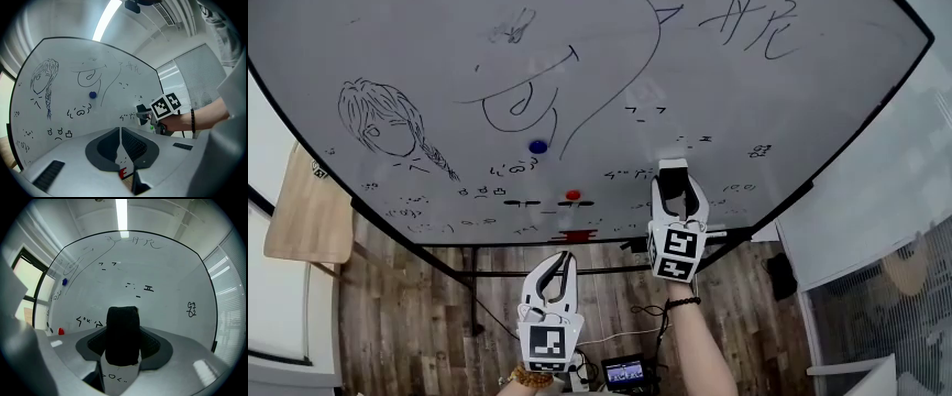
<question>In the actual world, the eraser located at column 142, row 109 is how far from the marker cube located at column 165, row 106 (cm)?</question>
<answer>16 centimeters</answer>
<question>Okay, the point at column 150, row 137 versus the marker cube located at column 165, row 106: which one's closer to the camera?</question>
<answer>The point at column 150, row 137</answer>
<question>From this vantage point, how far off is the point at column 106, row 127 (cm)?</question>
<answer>22 centimeters</answer>
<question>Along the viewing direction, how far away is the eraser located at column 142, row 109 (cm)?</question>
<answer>31 centimeters</answer>
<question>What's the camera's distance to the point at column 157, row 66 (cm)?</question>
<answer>168 centimeters</answer>
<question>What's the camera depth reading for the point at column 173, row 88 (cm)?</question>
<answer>126 centimeters</answer>
